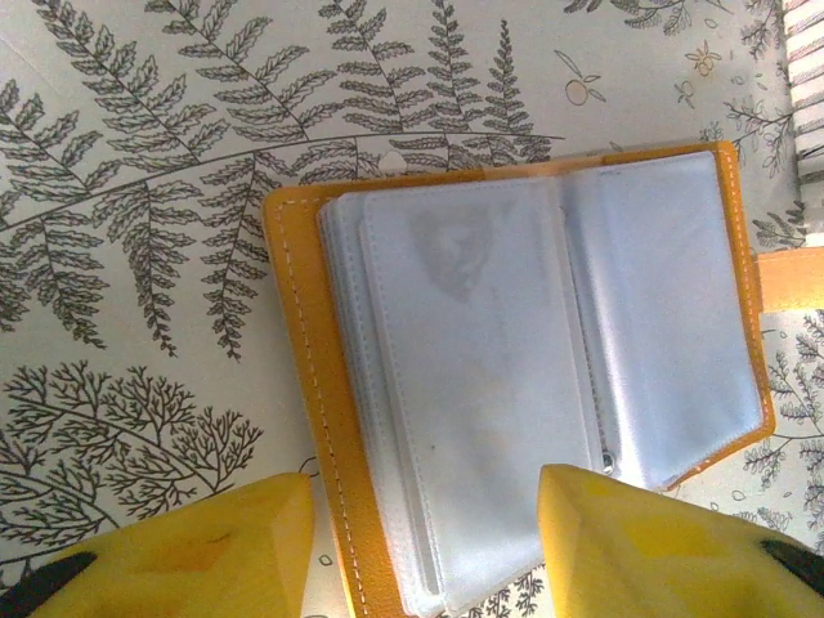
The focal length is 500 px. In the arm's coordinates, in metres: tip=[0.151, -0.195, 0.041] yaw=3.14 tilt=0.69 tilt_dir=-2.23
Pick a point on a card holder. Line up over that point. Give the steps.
Card holder: pixel (515, 388)
Where the gripper would land: (390, 474)
Offset right in the picture ≈ 0.033 m
Offset up in the picture ≈ 0.016 m
Picture right, in the arm's axes = (cos(yaw), sin(yaw)) = (cos(3.14), sin(3.14)) = (-1.000, 0.002)
Picture up, in the arm's axes = (-sin(yaw), cos(yaw)) = (-0.002, -1.000)
Move = offset right × picture right + offset up × picture up = 0.033 × (-1.000, 0.002) + 0.016 × (-0.002, -1.000) = (-0.033, -0.016) m
Goal = tip + move = (0.151, -0.195) + (-0.033, -0.016) = (0.118, -0.211) m
Distance to move = √((-0.033)² + (-0.016)²) = 0.037 m
Lined up before moving (within 0.02 m)? 0.037 ≥ 0.02, so no
